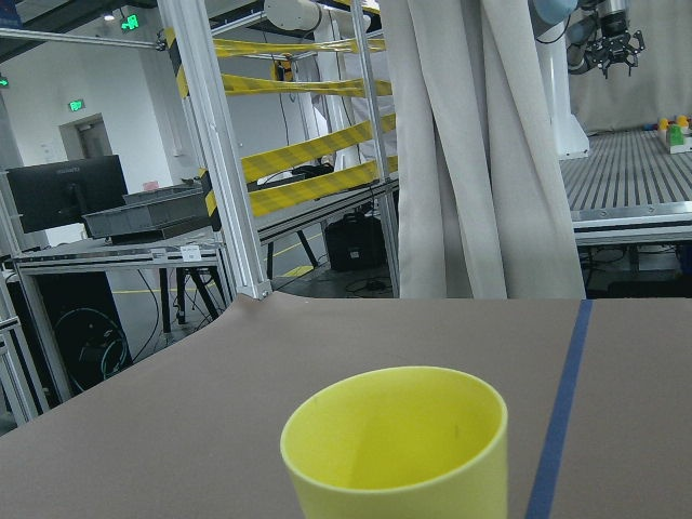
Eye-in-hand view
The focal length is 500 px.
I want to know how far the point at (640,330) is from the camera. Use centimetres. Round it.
Approx. 39 centimetres

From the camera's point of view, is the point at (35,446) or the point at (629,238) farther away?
The point at (629,238)

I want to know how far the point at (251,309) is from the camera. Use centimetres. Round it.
Approx. 63 centimetres

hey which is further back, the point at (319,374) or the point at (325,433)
The point at (319,374)

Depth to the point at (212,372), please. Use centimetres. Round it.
Approx. 47 centimetres

